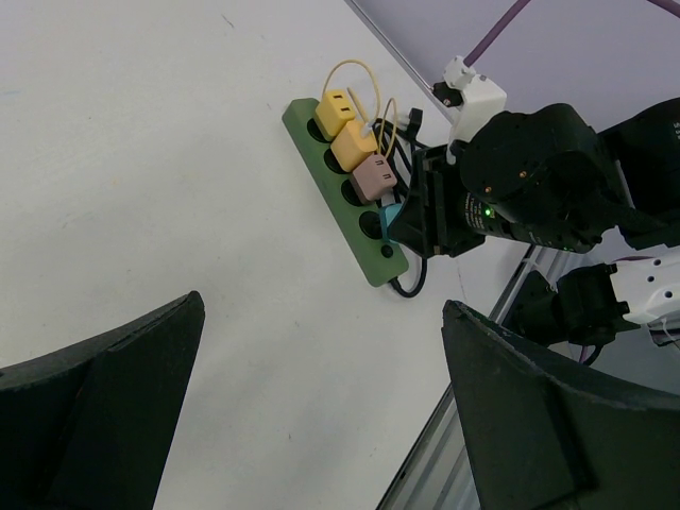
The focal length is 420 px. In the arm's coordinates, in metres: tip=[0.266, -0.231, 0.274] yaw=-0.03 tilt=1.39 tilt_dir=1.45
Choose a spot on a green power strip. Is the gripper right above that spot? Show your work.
Green power strip: at (380, 259)
Spot straight below the gripper: (191, 403)
Error right in the image: about 0.180 m
Error up in the image: about 0.171 m
Image right, in the arm's axes = (cos(yaw), sin(yaw)) = (cos(-0.03), sin(-0.03)) = (1.000, -0.030)
Image up, in the arm's axes = (-sin(yaw), cos(yaw)) = (0.030, 1.000)
Move = error right * image right + error up * image up = 0.180 * (1.000, -0.030) + 0.171 * (0.030, 1.000) = (0.185, 0.166) m
Goal = tip + move = (0.266, -0.231) + (0.185, 0.166) = (0.451, -0.065) m
Length of the move = sqrt(0.185^2 + 0.166^2) = 0.249 m
Lined up (within 0.02 m)? 0.249 >= 0.02, so no
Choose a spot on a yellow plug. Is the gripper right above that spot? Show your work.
Yellow plug: at (334, 112)
Spot straight below the gripper: (191, 403)
Error right in the image: about 0.091 m
Error up in the image: about 0.318 m
Image right, in the arm's axes = (cos(yaw), sin(yaw)) = (cos(-0.03), sin(-0.03)) = (1.000, -0.030)
Image up, in the arm's axes = (-sin(yaw), cos(yaw)) = (0.030, 1.000)
Move = error right * image right + error up * image up = 0.091 * (1.000, -0.030) + 0.318 * (0.030, 1.000) = (0.101, 0.315) m
Goal = tip + move = (0.266, -0.231) + (0.101, 0.315) = (0.367, 0.084) m
Length of the move = sqrt(0.101^2 + 0.315^2) = 0.331 m
Lined up (within 0.02 m)? 0.331 >= 0.02, so no
